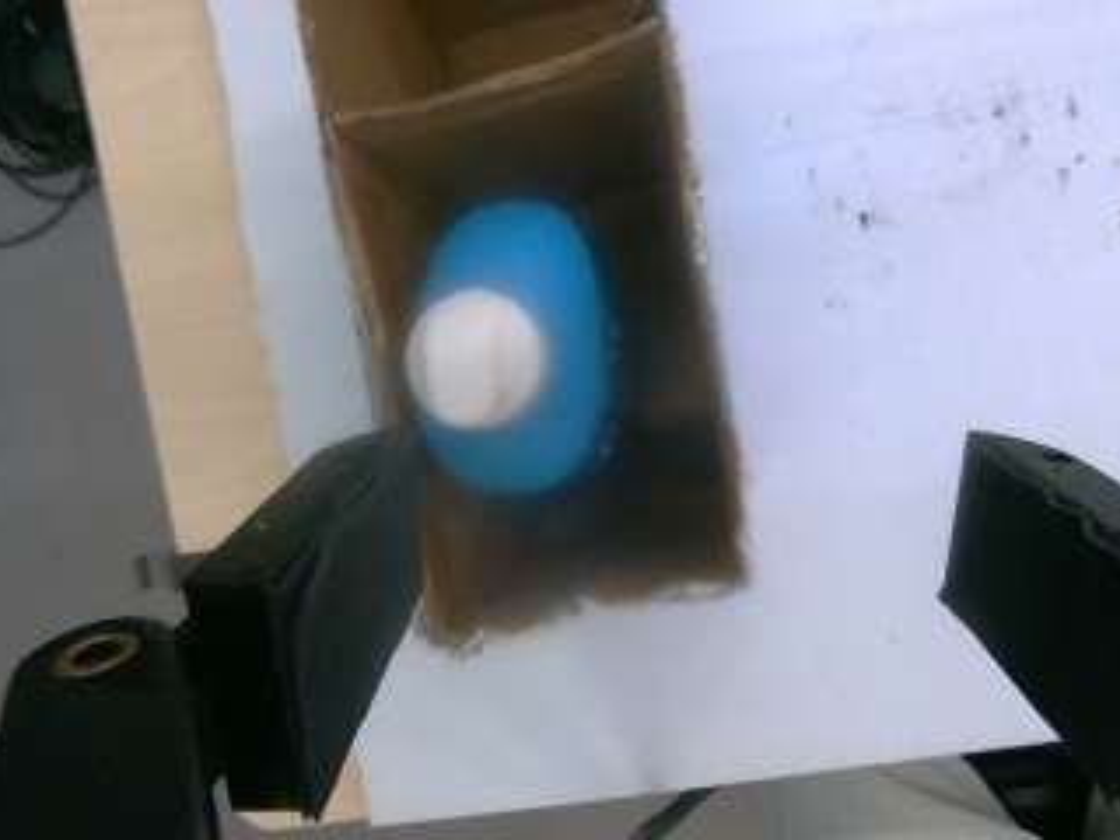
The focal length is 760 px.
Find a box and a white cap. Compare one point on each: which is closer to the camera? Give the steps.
Box: pixel (502, 96), depth ≈ 20.9 cm
White cap: pixel (477, 348), depth ≈ 17.2 cm
Comparison: 17.2 < 20.9
Closer: white cap
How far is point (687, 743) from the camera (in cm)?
37.3
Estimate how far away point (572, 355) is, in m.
0.199
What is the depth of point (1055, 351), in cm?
34.7
